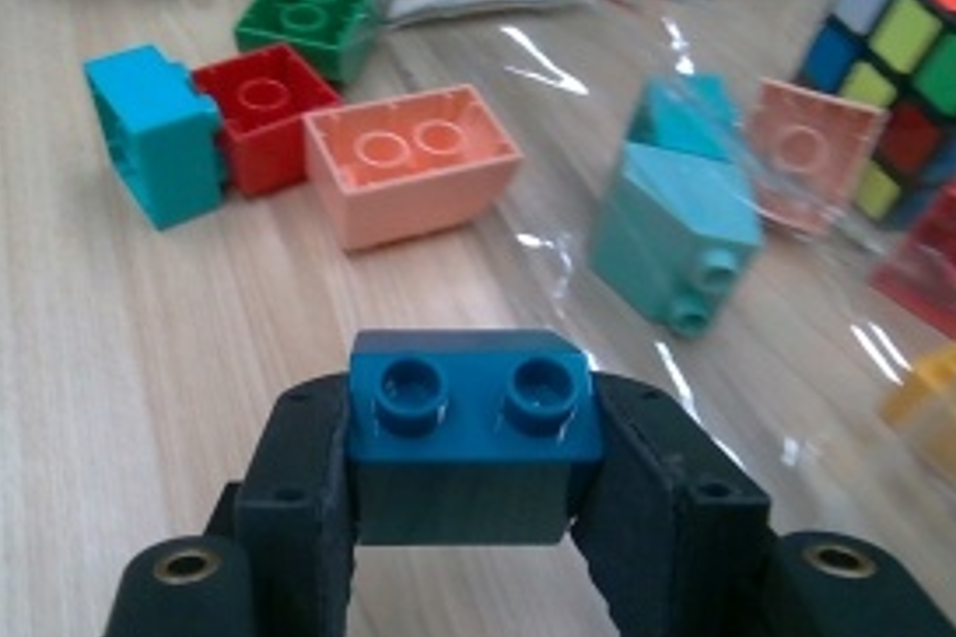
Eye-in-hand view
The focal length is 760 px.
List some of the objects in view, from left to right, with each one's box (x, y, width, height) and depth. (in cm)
1. red toy block: [193, 46, 147, 150], 20.6 cm
2. orange toy block: [305, 84, 217, 168], 19.5 cm
3. turquoise toy block: [592, 144, 171, 192], 17.4 cm
4. turquoise toy block: [627, 74, 112, 87], 19.3 cm
5. orange toy block: [746, 80, 140, 154], 19.7 cm

